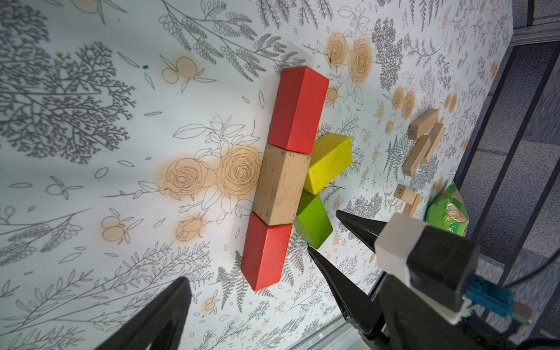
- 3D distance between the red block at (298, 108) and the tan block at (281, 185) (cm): 5.6
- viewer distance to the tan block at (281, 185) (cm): 15.6
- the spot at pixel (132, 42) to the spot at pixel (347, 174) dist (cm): 23.8
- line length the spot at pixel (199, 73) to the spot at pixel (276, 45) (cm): 6.3
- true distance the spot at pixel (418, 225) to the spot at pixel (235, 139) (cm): 13.9
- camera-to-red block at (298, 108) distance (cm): 14.6
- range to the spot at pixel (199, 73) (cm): 12.6
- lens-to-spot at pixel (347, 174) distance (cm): 26.2
